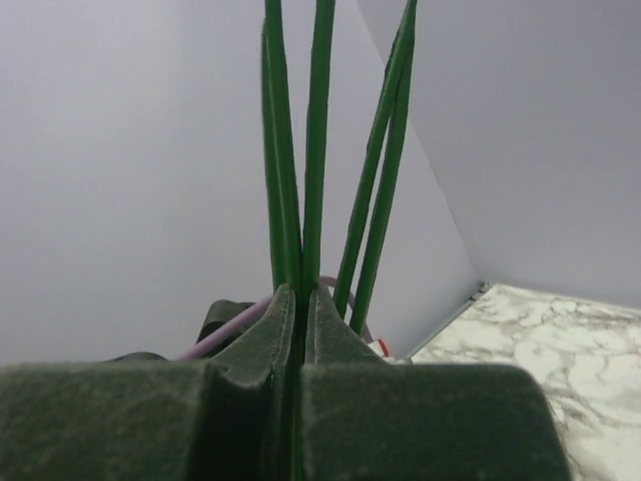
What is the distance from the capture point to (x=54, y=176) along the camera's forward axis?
54.7 cm

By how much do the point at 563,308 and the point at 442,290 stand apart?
0.243 meters

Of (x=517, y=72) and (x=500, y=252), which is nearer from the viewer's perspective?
(x=517, y=72)

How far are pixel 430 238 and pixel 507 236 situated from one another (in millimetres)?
154

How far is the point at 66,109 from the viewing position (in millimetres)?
552

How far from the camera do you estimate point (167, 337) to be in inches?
25.10

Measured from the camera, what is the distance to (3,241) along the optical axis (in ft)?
1.724

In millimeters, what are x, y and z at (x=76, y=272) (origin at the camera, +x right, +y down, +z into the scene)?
(-362, 43, 572)

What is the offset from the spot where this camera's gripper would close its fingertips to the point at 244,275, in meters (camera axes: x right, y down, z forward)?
(-0.130, 0.037, 0.536)

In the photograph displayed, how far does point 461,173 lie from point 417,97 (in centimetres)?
17.3

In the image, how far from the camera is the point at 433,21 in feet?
2.091

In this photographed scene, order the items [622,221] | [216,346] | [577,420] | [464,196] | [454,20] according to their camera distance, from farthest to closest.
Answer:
[464,196], [454,20], [622,221], [577,420], [216,346]

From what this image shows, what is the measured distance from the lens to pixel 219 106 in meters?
0.646

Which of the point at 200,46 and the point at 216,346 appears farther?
the point at 200,46

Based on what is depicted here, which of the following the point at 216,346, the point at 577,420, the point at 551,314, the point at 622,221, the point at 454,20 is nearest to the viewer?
the point at 216,346

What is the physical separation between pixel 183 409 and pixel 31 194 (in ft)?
2.108

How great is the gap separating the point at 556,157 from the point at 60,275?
0.760m

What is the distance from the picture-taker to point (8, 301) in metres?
0.537

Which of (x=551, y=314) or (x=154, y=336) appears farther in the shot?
(x=551, y=314)

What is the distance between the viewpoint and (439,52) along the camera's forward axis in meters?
0.663

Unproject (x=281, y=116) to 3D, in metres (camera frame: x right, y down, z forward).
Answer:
(-0.014, -0.042, 0.132)

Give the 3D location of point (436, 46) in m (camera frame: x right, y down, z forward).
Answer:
(0.192, -0.332, 0.661)

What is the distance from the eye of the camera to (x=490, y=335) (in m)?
0.730

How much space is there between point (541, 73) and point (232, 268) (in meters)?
0.554

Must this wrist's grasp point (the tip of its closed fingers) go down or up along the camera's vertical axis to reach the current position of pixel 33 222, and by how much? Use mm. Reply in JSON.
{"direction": "up", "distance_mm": 47}

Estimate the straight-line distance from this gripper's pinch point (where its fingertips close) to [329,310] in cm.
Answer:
3.5

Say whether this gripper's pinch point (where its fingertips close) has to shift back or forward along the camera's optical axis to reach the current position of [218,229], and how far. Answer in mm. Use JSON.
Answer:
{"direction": "forward", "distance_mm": 511}
